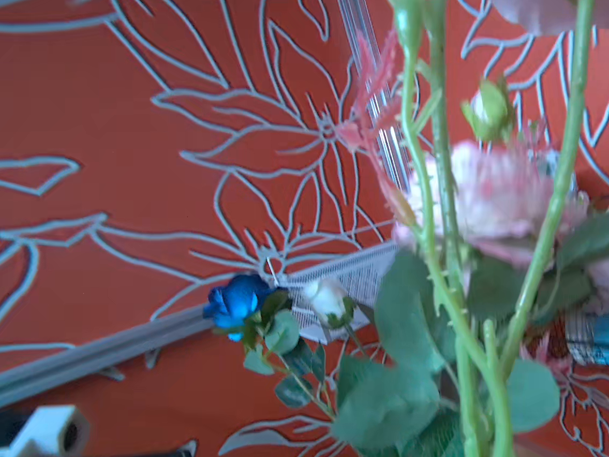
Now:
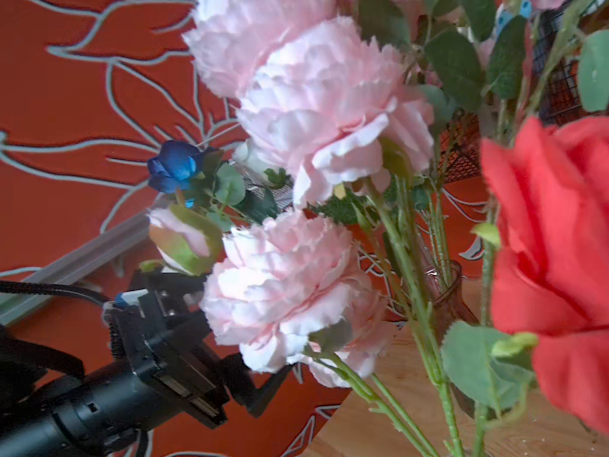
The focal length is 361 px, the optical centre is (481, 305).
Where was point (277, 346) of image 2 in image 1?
moved
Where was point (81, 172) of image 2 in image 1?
[159, 261]
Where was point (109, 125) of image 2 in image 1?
[204, 222]
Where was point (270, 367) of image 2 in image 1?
moved
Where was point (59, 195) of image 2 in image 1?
[129, 278]
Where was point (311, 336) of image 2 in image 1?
moved
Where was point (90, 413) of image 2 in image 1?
out of view
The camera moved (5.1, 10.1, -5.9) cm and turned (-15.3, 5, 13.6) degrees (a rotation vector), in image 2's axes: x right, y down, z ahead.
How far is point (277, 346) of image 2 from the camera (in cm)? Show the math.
In image 1: it moved, so can't triangulate
Depth ≈ 15.9 cm
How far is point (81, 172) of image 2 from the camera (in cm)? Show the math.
In image 1: (159, 261)
Lens distortion: small, but non-square pixels can throw off triangulation
Depth ≈ 49.4 cm
